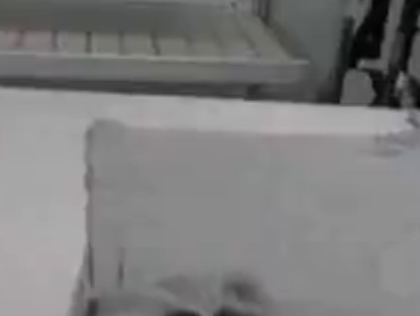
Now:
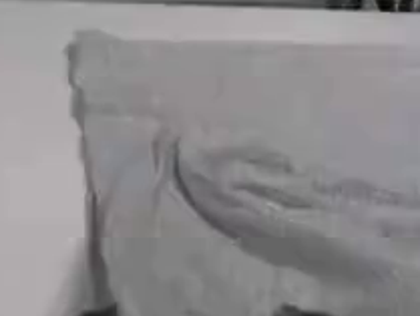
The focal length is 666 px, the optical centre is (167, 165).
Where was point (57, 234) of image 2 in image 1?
[67, 268]
